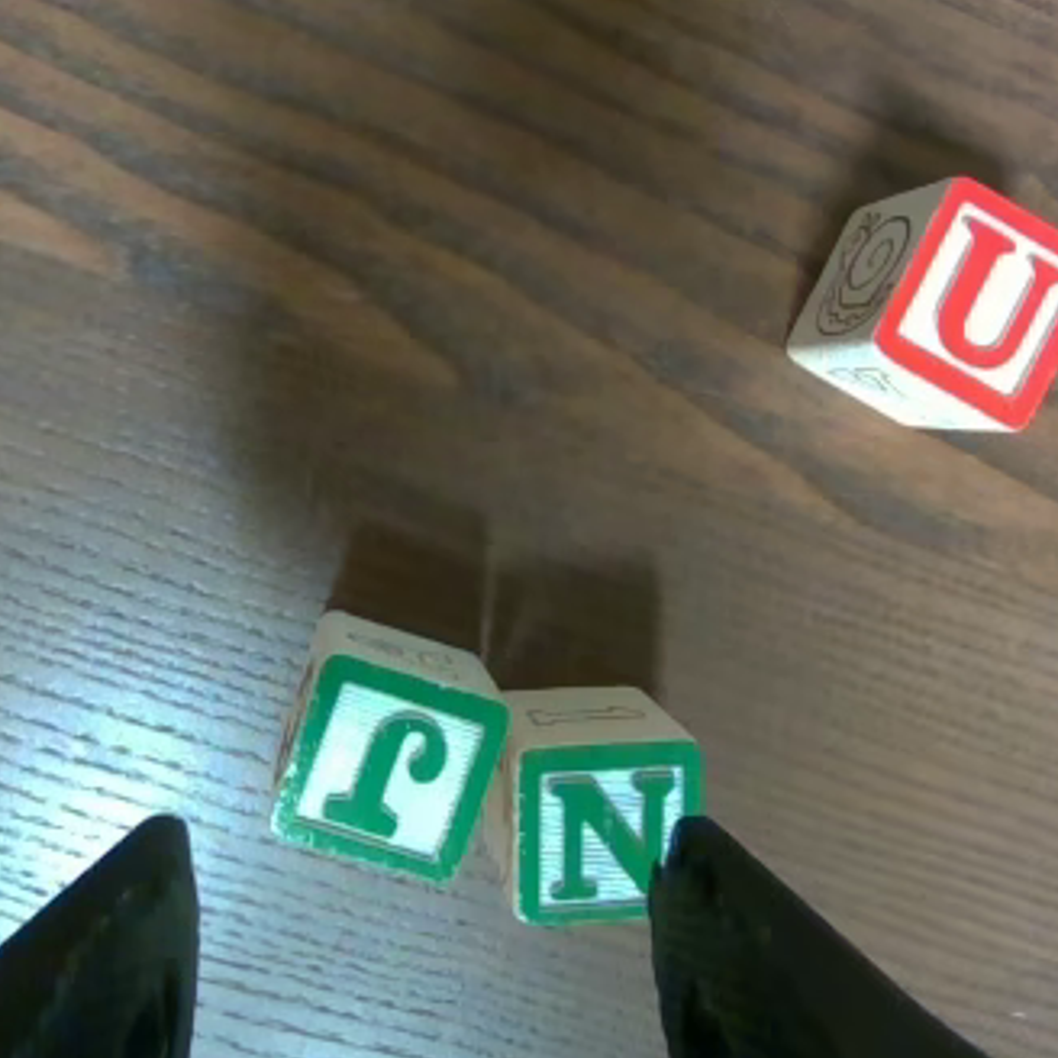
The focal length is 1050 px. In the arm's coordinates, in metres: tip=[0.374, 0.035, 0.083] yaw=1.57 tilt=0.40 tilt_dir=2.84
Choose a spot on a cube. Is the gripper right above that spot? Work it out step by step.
Cube: pixel (398, 720)
Spot straight below the gripper: (358, 704)
Error right in the image ≈ 0.006 m
Error up in the image ≈ -0.003 m
Image right, in the arm's axes = (cos(yaw), sin(yaw)) = (cos(1.57), sin(1.57)) = (0.001, 1.000)
Image up, in the arm's axes = (-sin(yaw), cos(yaw)) = (-1.000, 0.001)
Move = error right × image right + error up × image up = 0.006 × (0.001, 1.000) + (-0.003) × (-1.000, 0.001) = (0.003, 0.006) m
Goal = tip + move = (0.374, 0.035) + (0.003, 0.006) = (0.377, 0.041) m
Distance to move = √(0.003² + 0.006²) = 0.007 m
Lined up (within 0.02 m)? 0.007 < 0.02, so yes
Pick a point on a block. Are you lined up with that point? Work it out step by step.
Block: pixel (959, 291)
Spot straight below the gripper: (358, 704)
Error right in the image ≈ 0.092 m
Error up in the image ≈ 0.063 m
Image right, in the arm's axes = (cos(yaw), sin(yaw)) = (cos(1.57), sin(1.57)) = (0.001, 1.000)
Image up, in the arm's axes = (-sin(yaw), cos(yaw)) = (-1.000, 0.001)
Move = error right × image right + error up × image up = 0.092 × (0.001, 1.000) + 0.063 × (-1.000, 0.001) = (-0.063, 0.092) m
Goal = tip + move = (0.374, 0.035) + (-0.063, 0.092) = (0.311, 0.127) m
Distance to move = √((-0.063)² + 0.092²) = 0.112 m
Lined up (within 0.02 m)? 0.112 ≥ 0.02, so no
